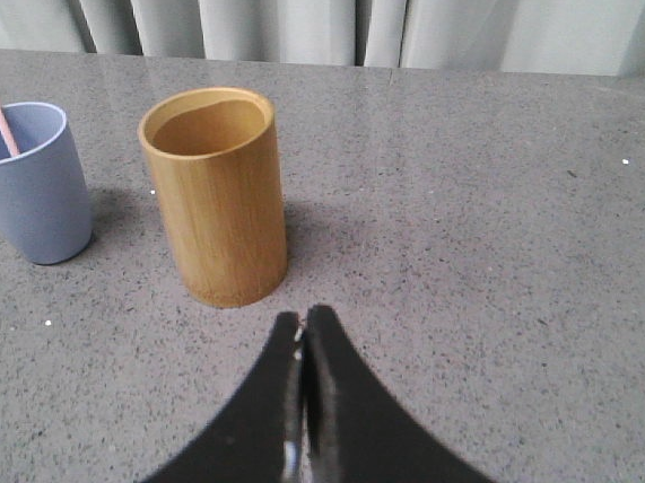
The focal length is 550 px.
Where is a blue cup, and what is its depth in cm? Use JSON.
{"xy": [23, 181], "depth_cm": 35.9}
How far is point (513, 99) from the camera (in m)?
0.580
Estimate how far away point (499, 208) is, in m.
0.451
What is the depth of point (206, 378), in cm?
34.1
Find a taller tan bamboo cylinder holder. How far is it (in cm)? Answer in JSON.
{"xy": [216, 195], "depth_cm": 31.6}
